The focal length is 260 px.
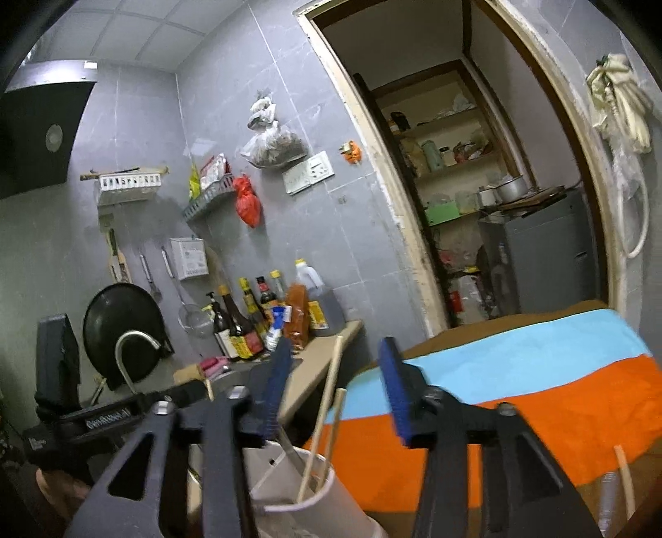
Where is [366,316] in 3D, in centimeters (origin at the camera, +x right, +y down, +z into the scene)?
(10.8, 12.2, 81.8)

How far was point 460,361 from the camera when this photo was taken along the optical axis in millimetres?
364

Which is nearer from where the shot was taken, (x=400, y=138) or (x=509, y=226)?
(x=509, y=226)

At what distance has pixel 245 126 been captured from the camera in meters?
0.808

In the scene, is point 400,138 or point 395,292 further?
point 400,138

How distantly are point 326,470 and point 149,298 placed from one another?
2.634 feet

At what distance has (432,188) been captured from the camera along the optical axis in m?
1.817

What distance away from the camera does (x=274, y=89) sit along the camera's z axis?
28.34 inches

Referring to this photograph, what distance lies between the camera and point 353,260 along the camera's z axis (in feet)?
2.579

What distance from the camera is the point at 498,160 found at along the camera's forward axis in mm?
1518

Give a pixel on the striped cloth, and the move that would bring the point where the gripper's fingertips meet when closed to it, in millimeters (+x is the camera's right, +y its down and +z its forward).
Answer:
[517,397], offset (234, 115, 105)

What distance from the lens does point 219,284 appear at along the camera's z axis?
3.207ft

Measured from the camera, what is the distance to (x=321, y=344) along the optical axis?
73.3cm

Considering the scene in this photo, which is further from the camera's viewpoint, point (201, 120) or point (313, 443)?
point (201, 120)

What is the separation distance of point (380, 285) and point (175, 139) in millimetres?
1135

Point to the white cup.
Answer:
(306,493)

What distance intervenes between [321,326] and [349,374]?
25.9 centimetres

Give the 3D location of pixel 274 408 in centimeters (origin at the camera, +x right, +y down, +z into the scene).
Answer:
(-2.1, 4.6, 8.1)

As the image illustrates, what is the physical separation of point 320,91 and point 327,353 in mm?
810
